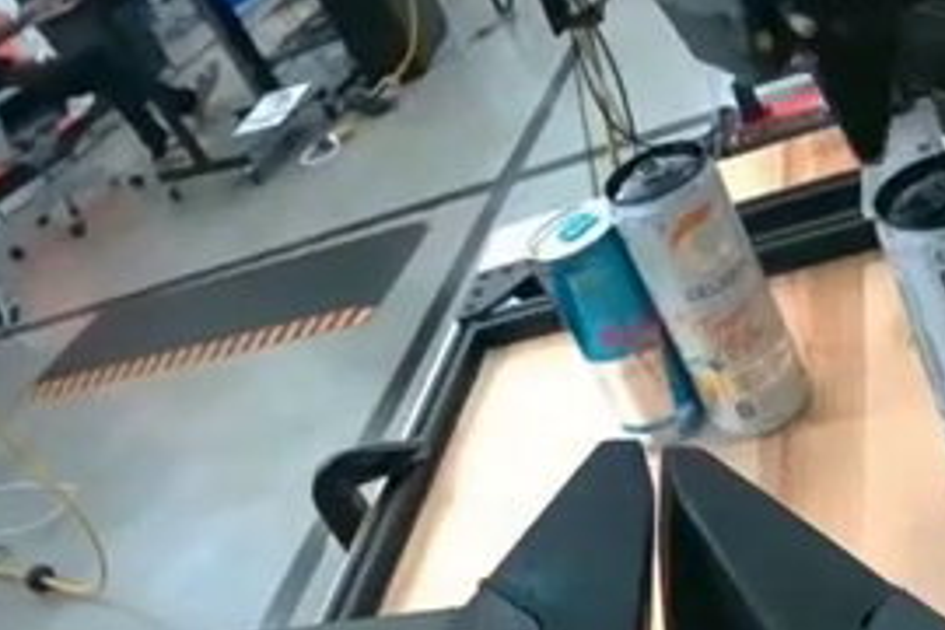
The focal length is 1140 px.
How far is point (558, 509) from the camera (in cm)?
8.9
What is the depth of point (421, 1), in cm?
460.7
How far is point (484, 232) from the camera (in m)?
3.010
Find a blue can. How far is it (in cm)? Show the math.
Pixel: (596, 288)
Opposite edges: (578, 346), (656, 308)
Size in pixels = √((656 − 578)² + (346 − 308)²) = 87 px
True size ≈ 4.7 cm
Distance = focal length × true size / size in pixels = 1140 × 4.7 / 87 = 61.6 cm
